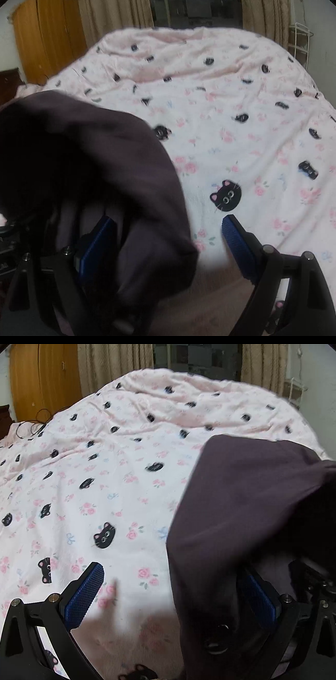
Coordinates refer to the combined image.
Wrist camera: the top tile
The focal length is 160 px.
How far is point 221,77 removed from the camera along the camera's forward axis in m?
0.349

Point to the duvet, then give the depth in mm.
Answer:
(276,129), 203 mm

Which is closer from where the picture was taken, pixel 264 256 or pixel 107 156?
pixel 264 256

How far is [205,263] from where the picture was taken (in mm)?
104

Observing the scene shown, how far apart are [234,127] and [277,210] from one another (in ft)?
0.454

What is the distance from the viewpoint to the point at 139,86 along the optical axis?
1.246 ft

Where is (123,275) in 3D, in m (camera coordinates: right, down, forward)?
(-0.032, 0.075, 0.090)

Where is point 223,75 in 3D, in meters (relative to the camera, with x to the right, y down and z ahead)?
(0.146, -0.246, 0.353)

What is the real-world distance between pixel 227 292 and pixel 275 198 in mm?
101

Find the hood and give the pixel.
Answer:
(81, 155)

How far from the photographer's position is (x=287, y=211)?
11.9 centimetres

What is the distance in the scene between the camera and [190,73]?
382mm

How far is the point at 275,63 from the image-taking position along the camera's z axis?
31.5 centimetres

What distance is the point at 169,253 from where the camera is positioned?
0.097 m

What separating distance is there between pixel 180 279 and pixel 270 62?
0.542 m

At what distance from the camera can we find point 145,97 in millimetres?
316

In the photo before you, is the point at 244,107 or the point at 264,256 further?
the point at 244,107

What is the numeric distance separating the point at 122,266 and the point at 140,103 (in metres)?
0.288

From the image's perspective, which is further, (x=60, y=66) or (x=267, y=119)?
(x=60, y=66)

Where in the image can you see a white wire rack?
(299, 41)
